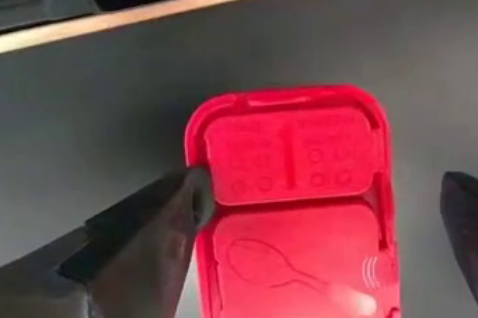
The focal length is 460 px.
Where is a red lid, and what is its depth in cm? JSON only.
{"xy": [296, 250], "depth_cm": 11.1}
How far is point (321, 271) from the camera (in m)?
0.112
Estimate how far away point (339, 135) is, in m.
0.110
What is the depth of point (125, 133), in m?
0.176
